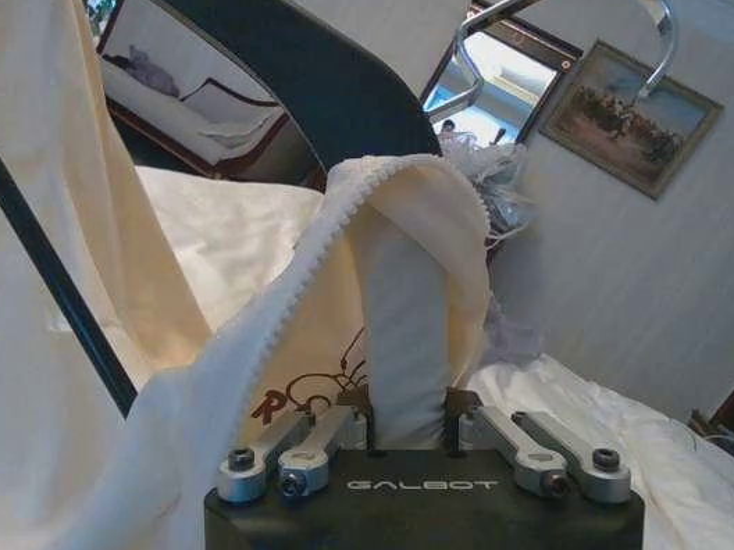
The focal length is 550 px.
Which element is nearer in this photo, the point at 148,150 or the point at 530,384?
the point at 530,384

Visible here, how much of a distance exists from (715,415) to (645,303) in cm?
74.5

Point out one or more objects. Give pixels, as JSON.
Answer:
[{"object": "garment", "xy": [317, 336]}]

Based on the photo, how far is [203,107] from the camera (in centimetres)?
384.8

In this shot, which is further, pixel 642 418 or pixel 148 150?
pixel 148 150

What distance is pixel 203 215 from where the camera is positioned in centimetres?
90.6

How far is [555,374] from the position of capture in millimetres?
1361

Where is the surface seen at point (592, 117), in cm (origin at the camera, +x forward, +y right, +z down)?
(321.1, 134.8, -94.2)

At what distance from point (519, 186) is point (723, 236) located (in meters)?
1.193

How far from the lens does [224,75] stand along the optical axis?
3868 millimetres

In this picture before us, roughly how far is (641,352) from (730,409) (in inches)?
21.56

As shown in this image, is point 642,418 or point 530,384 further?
point 642,418

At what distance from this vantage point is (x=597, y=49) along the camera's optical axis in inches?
124.94

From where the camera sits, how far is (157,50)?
4012 millimetres

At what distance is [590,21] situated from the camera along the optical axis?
3185mm

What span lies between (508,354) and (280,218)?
1.920 feet

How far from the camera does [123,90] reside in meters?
3.265

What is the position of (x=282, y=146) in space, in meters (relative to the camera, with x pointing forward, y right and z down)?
(3.159, -0.484, -0.743)
